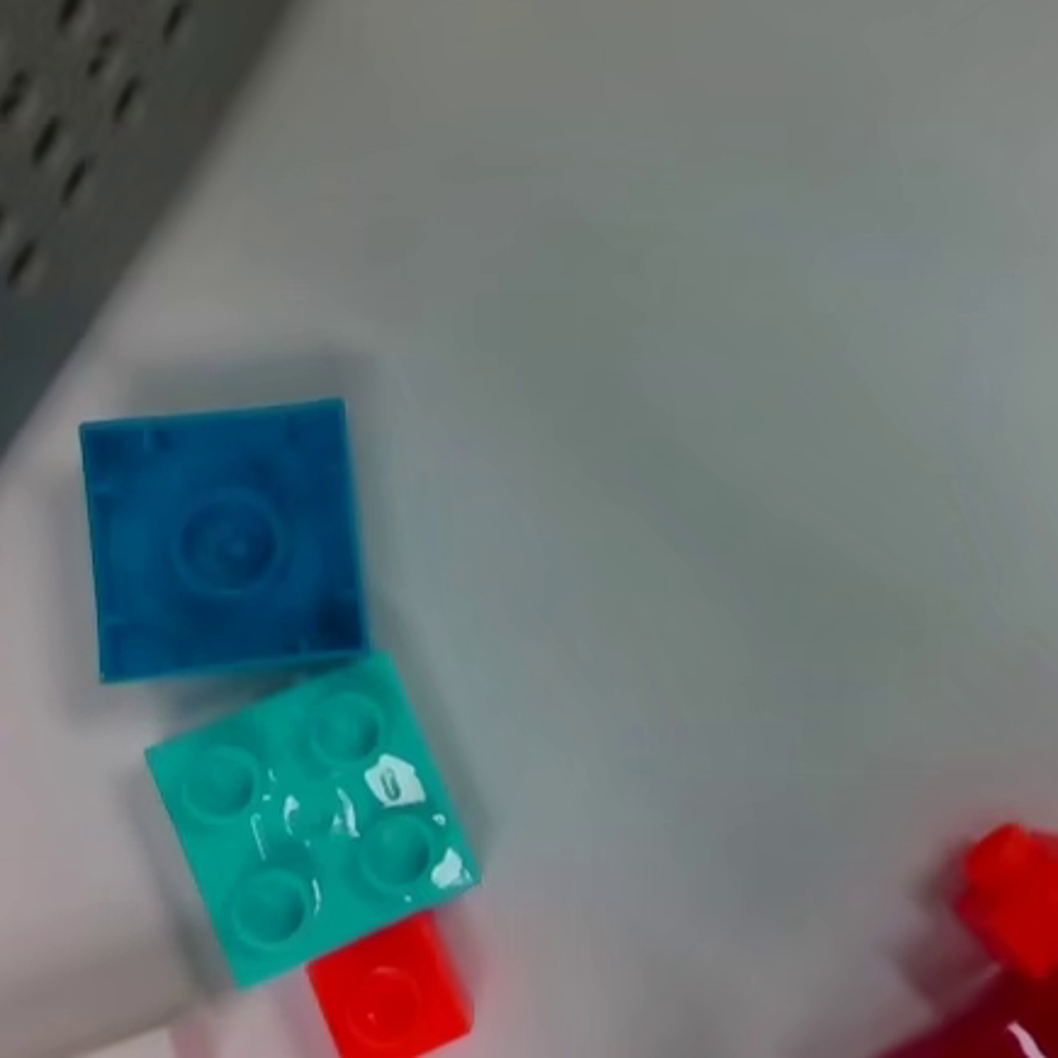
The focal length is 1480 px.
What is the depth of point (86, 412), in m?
0.191
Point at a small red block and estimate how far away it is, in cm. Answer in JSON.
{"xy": [1039, 896], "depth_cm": 18.4}
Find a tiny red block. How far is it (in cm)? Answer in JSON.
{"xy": [390, 993], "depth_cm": 17.7}
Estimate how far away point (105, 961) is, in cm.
18.4
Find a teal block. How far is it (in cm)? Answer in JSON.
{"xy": [307, 813], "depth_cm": 17.8}
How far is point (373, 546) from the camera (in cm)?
19.2
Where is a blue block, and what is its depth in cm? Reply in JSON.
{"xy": [224, 538], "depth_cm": 18.2}
